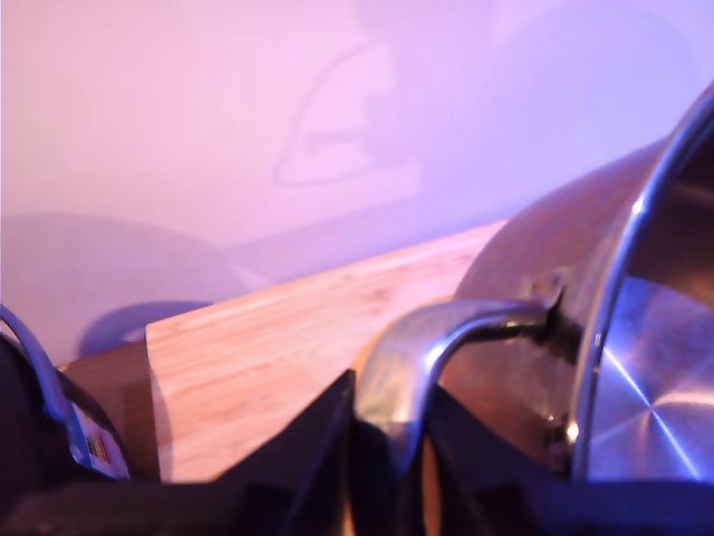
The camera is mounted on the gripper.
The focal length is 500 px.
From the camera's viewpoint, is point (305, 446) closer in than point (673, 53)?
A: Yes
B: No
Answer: A: Yes
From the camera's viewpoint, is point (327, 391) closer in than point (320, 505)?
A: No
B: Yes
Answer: A: No
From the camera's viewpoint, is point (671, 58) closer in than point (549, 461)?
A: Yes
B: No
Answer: B: No
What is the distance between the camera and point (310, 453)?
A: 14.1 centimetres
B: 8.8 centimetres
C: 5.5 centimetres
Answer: B: 8.8 centimetres
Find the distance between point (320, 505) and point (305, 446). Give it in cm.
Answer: 1.1 centimetres
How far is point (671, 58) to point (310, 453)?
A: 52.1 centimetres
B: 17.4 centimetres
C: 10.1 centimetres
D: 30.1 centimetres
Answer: A: 52.1 centimetres
